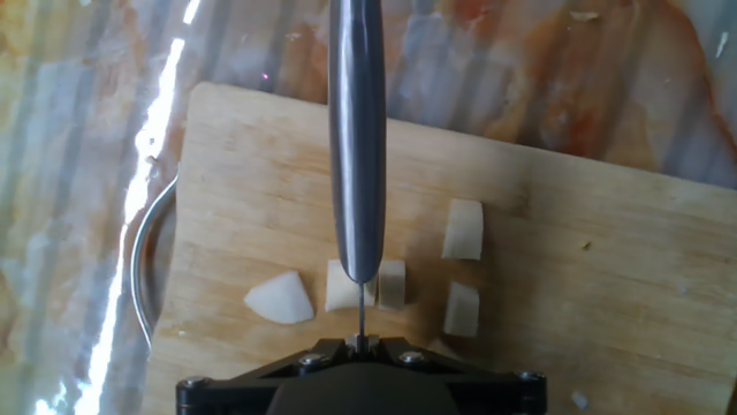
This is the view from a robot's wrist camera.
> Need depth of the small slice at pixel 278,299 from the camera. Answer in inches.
Looks like 12.3 inches.
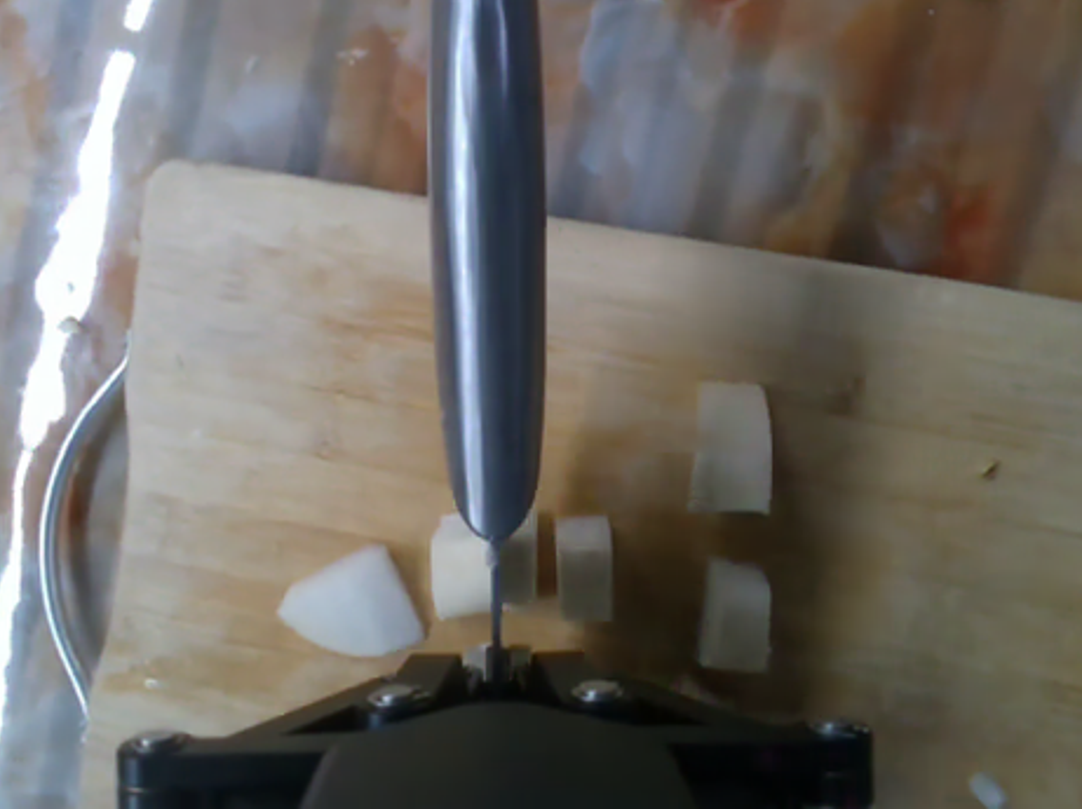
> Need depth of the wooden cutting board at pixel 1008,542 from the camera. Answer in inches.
Looks like 10.9 inches.
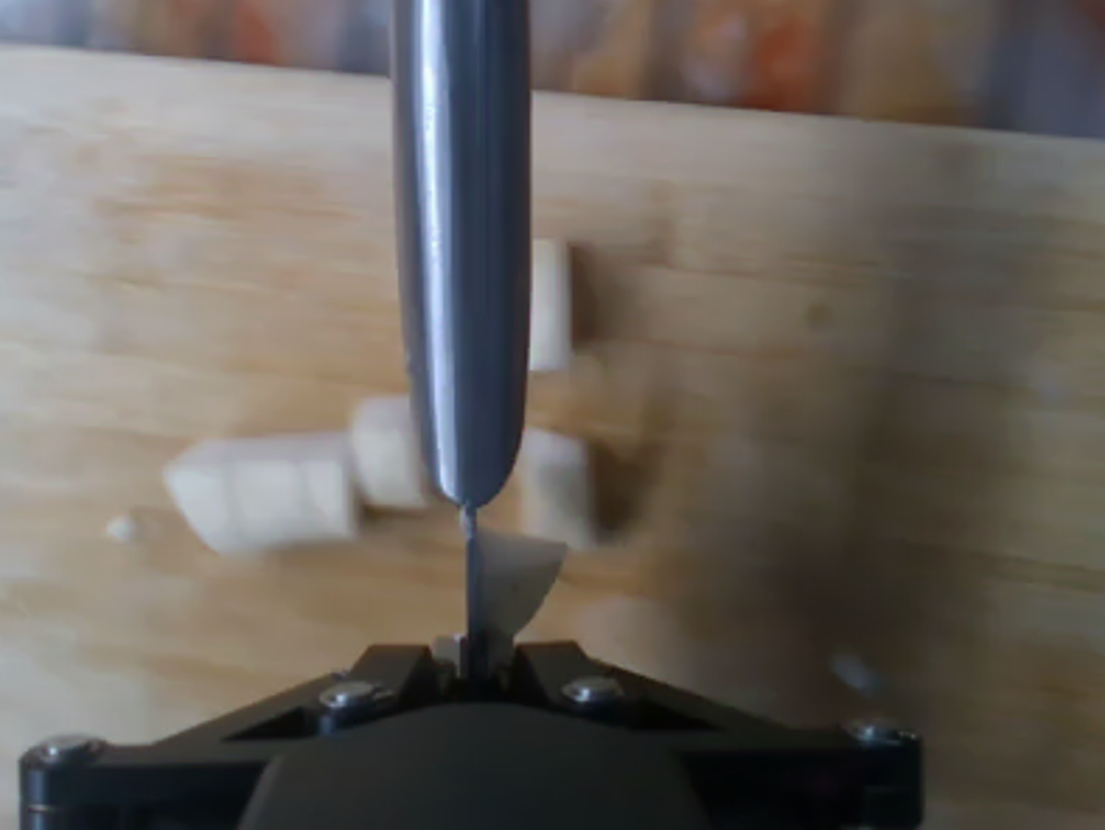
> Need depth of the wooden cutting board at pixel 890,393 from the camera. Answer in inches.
Looks like 11.8 inches.
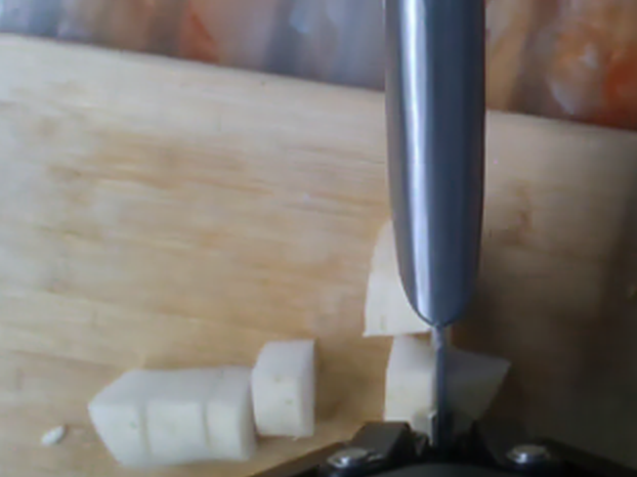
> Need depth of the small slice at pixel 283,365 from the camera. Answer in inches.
Looks like 10.4 inches.
